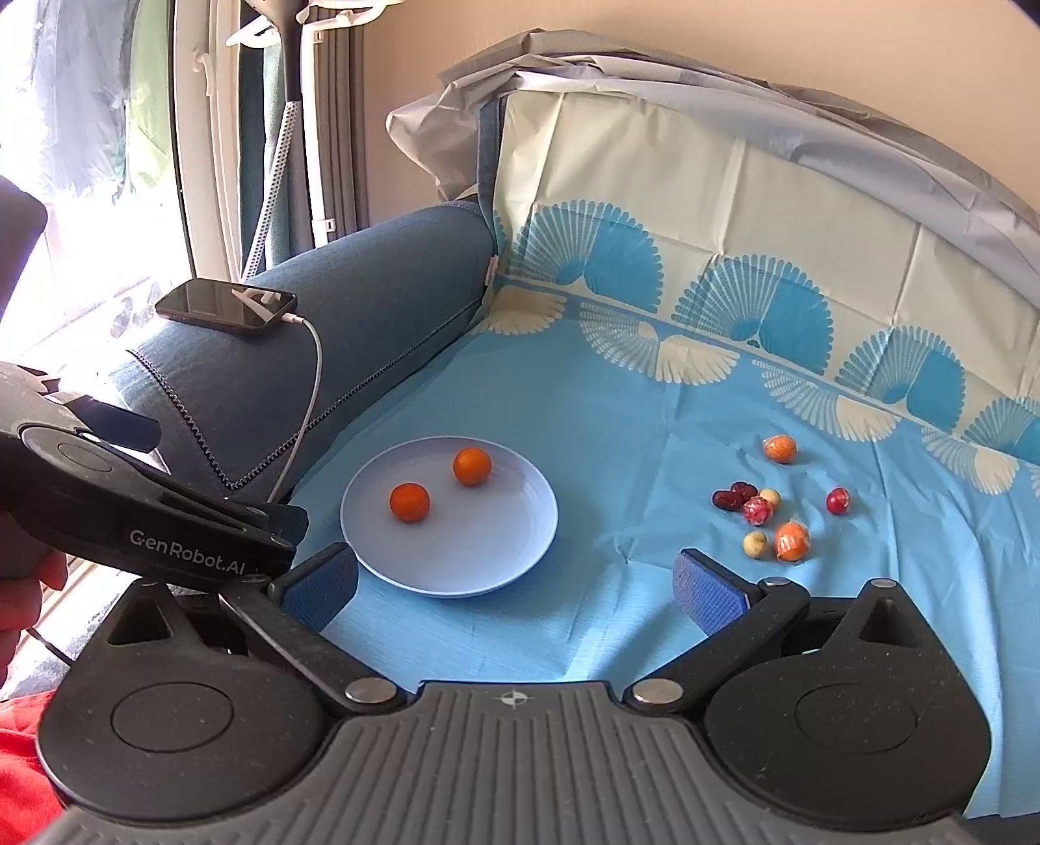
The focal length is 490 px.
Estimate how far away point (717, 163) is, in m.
0.63
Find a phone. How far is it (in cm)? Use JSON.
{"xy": [211, 303], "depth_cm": 43.0}
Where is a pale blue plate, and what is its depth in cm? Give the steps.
Position in the image: (478, 538)
Edges: (340, 517), (557, 517)
Apparent span = 557 - 340 = 217 px
True span ~ 20.0 cm
Distance = focal length * true span / apparent span = 490 * 20.0 / 217 = 45.2 cm
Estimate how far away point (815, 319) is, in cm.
66.6
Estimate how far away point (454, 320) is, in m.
0.74
